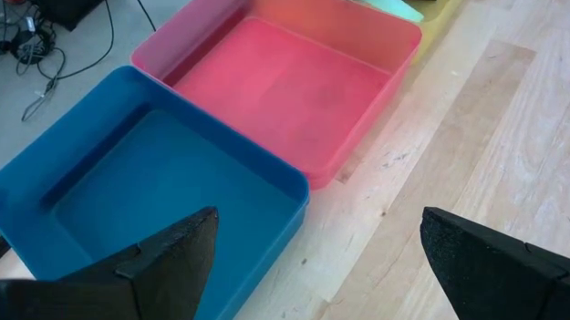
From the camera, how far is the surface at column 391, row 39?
30.7cm
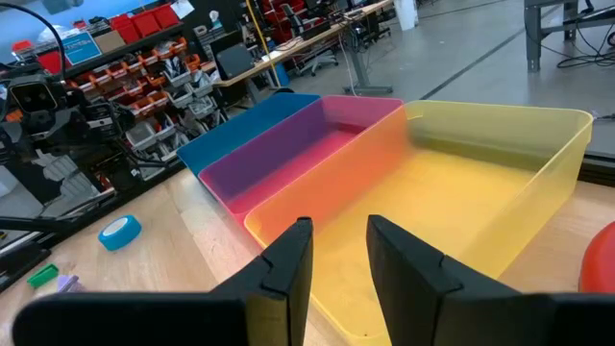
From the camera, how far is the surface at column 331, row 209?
34.9cm
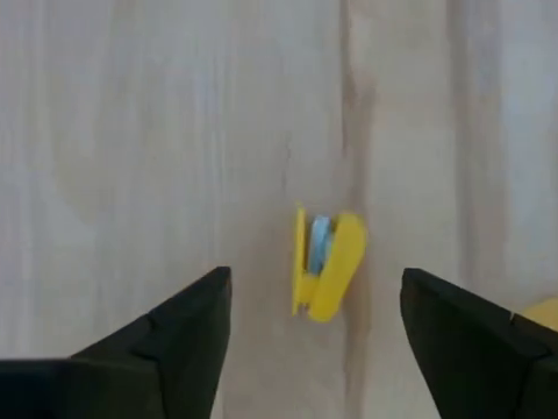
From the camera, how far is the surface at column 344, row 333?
14.3cm
